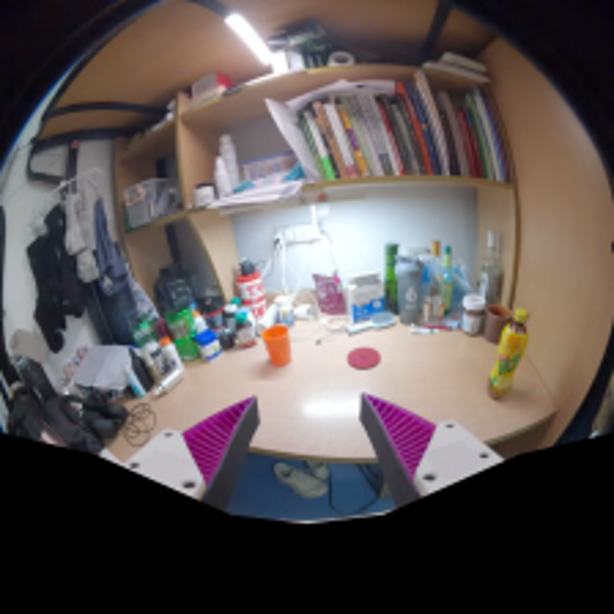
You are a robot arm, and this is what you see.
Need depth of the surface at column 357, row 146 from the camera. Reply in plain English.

In this image, the depth of the surface at column 357, row 146 is roughly 51.8 centimetres.

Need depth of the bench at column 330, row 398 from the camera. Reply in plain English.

In this image, the depth of the bench at column 330, row 398 is roughly 51.6 centimetres.

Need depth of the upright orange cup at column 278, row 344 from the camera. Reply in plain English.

In this image, the depth of the upright orange cup at column 278, row 344 is roughly 62.4 centimetres.

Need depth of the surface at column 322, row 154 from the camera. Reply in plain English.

In this image, the depth of the surface at column 322, row 154 is roughly 55.2 centimetres.

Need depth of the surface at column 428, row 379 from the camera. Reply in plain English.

In this image, the depth of the surface at column 428, row 379 is roughly 50.6 centimetres.

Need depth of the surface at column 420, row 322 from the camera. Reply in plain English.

In this image, the depth of the surface at column 420, row 322 is roughly 74.1 centimetres.

